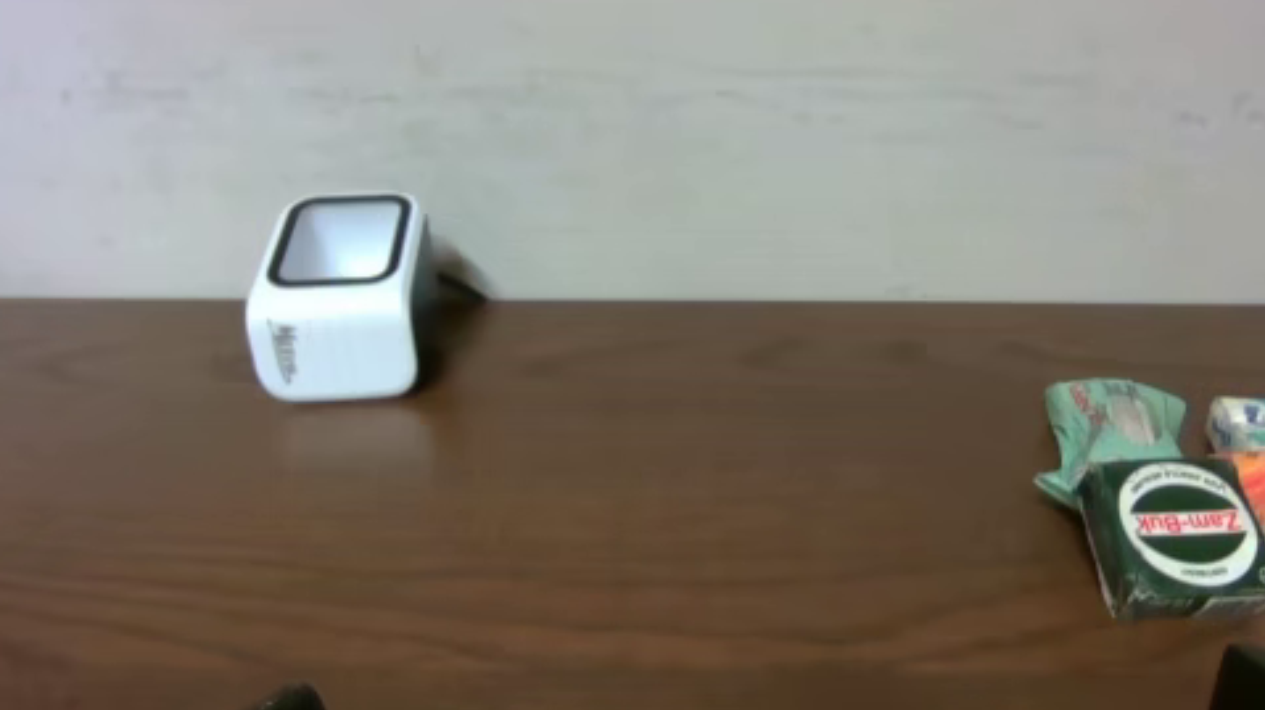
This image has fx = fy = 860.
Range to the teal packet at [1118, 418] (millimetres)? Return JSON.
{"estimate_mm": 416}
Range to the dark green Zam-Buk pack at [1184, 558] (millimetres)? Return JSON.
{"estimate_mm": 335}
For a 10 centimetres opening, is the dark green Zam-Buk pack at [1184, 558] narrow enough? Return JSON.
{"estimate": true}
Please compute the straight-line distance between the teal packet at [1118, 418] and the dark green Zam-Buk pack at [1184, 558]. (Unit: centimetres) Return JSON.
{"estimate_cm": 9.9}
